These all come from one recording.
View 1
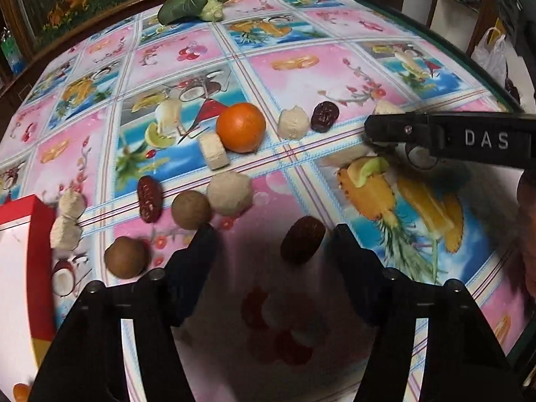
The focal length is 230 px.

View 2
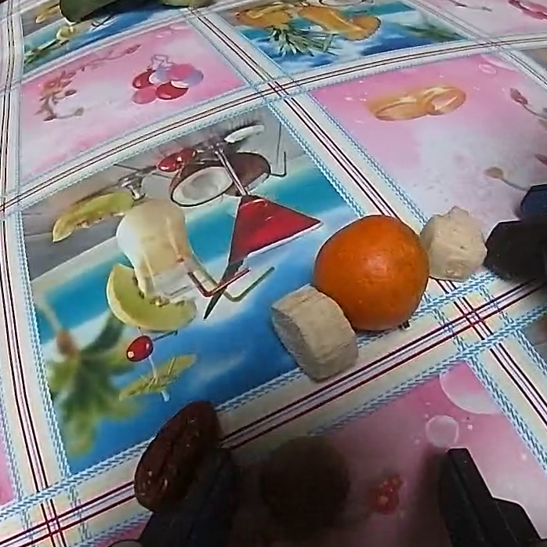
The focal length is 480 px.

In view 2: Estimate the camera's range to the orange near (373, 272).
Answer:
4.9 inches.
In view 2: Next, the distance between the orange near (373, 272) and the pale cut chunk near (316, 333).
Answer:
0.9 inches.
